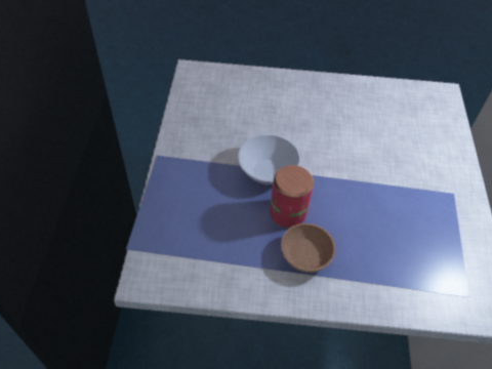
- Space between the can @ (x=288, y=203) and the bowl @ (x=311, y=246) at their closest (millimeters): 12
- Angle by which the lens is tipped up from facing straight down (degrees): 38
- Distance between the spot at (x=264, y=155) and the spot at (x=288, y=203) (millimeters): 194
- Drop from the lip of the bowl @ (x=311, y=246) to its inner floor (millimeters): 25
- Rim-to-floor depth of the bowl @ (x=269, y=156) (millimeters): 46
